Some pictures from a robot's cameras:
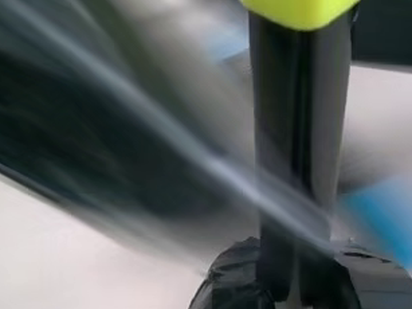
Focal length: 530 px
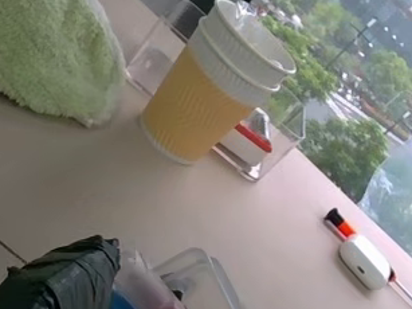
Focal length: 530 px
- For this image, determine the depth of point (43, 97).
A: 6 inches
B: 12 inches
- B
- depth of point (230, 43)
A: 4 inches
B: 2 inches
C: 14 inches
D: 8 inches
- C
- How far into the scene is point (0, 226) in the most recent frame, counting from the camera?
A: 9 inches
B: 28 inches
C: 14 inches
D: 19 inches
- A
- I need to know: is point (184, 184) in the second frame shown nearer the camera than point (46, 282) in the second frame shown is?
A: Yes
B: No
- B
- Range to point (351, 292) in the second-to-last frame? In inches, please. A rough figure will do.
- 3 inches.
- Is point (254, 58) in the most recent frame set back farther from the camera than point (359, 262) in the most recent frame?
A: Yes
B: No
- B
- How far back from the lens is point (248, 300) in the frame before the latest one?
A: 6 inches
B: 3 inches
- B
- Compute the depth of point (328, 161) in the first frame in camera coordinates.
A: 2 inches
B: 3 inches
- B
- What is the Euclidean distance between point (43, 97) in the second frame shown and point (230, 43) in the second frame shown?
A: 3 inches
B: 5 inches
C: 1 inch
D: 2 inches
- B
